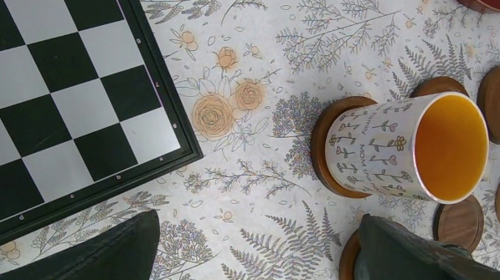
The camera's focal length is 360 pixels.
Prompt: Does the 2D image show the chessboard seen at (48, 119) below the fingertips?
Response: No.

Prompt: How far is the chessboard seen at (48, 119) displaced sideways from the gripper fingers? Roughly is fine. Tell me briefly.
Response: It comes to 15 cm left.

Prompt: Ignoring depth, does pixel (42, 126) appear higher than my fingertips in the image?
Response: Yes.

